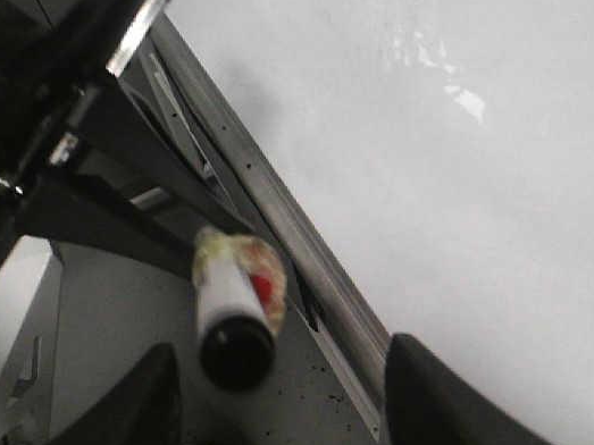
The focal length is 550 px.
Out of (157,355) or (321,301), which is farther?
(321,301)

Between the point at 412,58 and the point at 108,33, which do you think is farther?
the point at 412,58

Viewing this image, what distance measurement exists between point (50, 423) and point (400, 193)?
44.7 cm

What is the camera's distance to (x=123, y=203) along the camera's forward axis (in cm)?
19.6

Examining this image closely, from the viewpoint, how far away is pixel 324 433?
104.8 centimetres

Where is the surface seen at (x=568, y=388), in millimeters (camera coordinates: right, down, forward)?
(91, 56, 189)

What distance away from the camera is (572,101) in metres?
0.20

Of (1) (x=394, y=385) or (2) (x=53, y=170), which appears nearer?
(1) (x=394, y=385)

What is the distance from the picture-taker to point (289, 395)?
1102mm

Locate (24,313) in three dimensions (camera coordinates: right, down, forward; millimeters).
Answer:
(-203, 68, 412)

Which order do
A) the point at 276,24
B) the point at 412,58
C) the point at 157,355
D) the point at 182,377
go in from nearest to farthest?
1. the point at 157,355
2. the point at 412,58
3. the point at 276,24
4. the point at 182,377

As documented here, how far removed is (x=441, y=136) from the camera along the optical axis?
0.751 ft

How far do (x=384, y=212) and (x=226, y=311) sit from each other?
0.483 feet

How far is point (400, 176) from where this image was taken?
0.24m

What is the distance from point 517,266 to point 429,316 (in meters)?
0.04

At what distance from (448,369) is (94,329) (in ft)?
4.43

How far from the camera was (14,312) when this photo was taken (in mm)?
412

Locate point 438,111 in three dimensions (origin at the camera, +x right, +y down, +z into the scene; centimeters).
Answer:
(5.8, -4.5, 23.0)

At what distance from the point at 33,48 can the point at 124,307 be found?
3.947 feet

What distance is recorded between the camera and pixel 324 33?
279 mm

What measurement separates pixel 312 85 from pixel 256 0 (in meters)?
0.08

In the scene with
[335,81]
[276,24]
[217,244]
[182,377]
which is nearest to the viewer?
[217,244]

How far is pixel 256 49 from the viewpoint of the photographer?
12.56 inches
